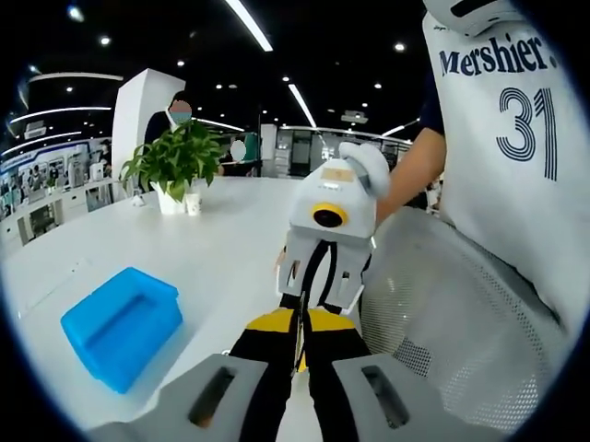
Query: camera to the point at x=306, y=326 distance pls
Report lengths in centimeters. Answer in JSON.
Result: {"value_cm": 9}
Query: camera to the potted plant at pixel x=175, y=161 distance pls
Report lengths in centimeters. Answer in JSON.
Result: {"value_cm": 46}
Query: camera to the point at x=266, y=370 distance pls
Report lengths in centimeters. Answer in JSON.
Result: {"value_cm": 5}
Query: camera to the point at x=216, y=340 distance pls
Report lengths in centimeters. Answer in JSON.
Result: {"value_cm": 19}
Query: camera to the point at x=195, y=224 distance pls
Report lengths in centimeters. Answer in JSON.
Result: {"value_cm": 55}
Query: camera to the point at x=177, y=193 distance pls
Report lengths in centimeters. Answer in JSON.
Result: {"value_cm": 54}
